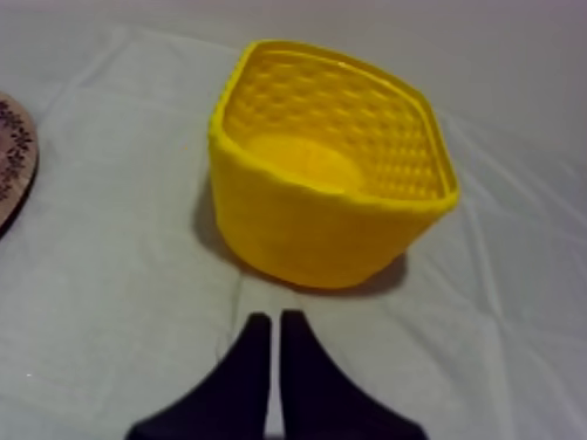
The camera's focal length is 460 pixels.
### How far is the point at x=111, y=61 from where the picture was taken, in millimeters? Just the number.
508

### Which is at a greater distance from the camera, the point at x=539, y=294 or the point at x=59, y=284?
point at x=539, y=294

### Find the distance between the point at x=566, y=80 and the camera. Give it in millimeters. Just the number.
604

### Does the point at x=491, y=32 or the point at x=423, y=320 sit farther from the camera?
point at x=491, y=32

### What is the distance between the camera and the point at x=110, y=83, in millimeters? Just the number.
473

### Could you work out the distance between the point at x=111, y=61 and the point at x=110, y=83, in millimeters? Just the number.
57

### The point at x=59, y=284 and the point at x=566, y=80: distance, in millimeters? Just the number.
728

